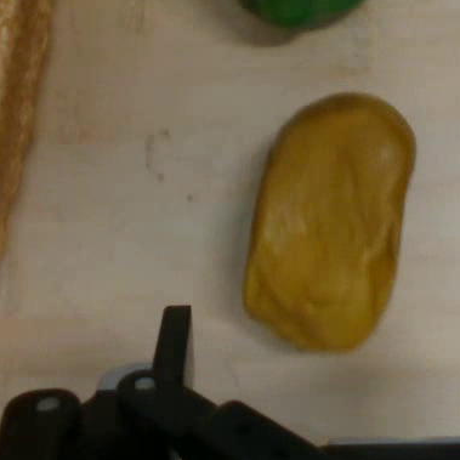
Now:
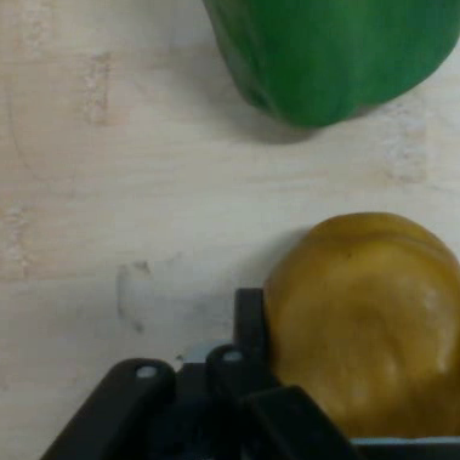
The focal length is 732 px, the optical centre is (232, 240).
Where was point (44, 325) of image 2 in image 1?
[92, 175]
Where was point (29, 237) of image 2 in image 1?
[83, 112]
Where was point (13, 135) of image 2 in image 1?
[74, 40]
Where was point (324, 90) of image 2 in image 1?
out of view
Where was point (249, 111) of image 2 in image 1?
[246, 24]
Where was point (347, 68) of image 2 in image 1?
out of view
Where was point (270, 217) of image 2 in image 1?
[259, 99]
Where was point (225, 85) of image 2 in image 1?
[230, 6]
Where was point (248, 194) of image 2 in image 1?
[244, 83]
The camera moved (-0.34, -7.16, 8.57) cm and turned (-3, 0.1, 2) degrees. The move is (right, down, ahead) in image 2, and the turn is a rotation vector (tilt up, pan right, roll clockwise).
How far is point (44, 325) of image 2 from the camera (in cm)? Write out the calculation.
Same point in image 1: (92, 175)
Lens distortion: small
With the camera's turn undone = (92, 175) rotated by (3, -0.1, -2) degrees = (87, 141)
Shift in y = 141 - 325 = -184 px
Pixels from centre = 141 - 240 = -99 px
Depth = (focal length * move down - pixels from centre * move ahead) / shift = (732 * (-7.16) - (-99) * 8.57) / (-184) = (-5241.12 - (-848.43)) / (-184) = -4392.69 / (-184) = 23.9 cm
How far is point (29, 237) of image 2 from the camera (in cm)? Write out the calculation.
Same point in image 1: (83, 112)
Lens distortion: small
With the camera's turn undone = (83, 112) rotated by (3, -0.1, -2) degrees = (75, 77)
Shift in y = 77 - 237 = -160 px
Pixels from centre = 77 - 240 = -163 px
Depth = (focal length * move down - pixels from centre * move ahead) / shift = (732 * (-7.16) - (-163) * 8.57) / (-160) = (-5241.12 - (-1396.91)) / (-160) = -3844.21 / (-160) = 24.0 cm
